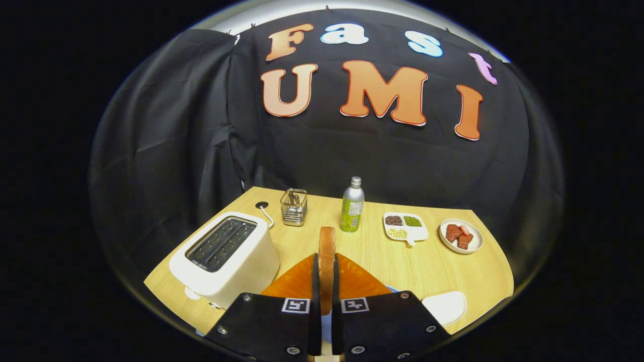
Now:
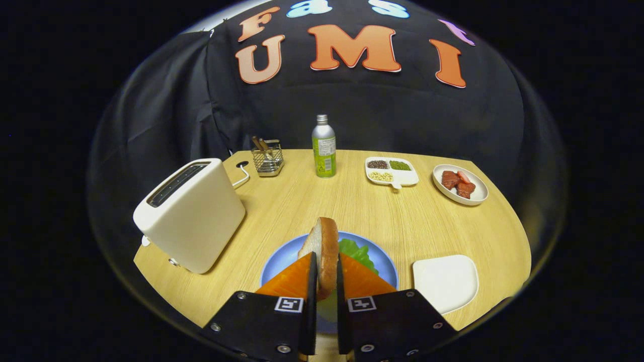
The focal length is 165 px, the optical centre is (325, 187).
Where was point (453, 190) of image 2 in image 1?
[454, 242]
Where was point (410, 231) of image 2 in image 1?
[420, 280]
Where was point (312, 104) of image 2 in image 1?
[335, 150]
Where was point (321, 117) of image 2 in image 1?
[355, 181]
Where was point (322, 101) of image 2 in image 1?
[345, 148]
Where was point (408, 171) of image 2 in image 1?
[419, 227]
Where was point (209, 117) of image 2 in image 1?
[224, 142]
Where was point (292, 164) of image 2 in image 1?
[314, 213]
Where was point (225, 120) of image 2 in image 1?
[241, 148]
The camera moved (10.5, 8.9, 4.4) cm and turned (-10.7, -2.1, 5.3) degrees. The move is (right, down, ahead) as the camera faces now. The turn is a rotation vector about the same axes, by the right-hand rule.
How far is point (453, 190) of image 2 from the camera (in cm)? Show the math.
Same point in image 1: (454, 242)
Lens distortion: too large to triangulate
Depth by eye ≈ 38.3 cm
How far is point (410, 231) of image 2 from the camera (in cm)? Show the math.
Same point in image 1: (420, 280)
Lens distortion: too large to triangulate
Depth by eye ≈ 30.0 cm
